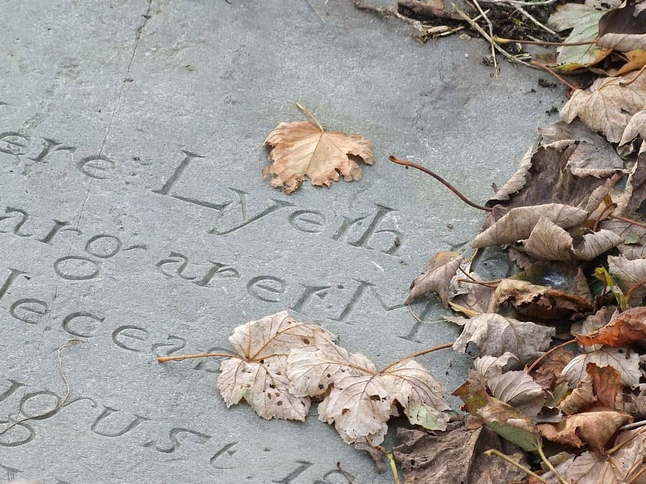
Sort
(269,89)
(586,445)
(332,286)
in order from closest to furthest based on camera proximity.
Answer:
(586,445) < (332,286) < (269,89)

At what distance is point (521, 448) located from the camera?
2.03 m

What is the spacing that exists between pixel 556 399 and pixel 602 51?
50.7 inches

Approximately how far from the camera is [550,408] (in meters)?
2.06

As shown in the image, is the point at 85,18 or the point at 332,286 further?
the point at 85,18

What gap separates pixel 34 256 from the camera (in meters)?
2.40

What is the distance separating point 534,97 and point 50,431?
1725 millimetres

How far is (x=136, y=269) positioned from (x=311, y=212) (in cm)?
50

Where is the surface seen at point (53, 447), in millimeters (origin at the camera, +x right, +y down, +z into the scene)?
(-578, 441, 2023)

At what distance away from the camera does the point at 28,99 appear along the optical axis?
276 centimetres

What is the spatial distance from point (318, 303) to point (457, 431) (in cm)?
51

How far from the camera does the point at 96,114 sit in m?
2.75

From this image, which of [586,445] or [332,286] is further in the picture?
[332,286]

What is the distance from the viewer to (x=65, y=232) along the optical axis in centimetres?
246

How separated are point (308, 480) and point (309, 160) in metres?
1.01

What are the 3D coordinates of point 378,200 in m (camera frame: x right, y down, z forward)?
(0.15, -0.11, 2.64)

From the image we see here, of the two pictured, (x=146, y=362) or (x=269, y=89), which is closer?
(x=146, y=362)

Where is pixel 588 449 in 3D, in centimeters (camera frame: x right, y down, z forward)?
(56, 44, 199)

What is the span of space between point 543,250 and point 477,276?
187 mm

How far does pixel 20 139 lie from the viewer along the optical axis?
2655 mm

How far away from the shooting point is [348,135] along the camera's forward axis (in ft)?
9.14

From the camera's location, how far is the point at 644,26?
2906mm

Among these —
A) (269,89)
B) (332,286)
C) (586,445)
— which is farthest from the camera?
(269,89)
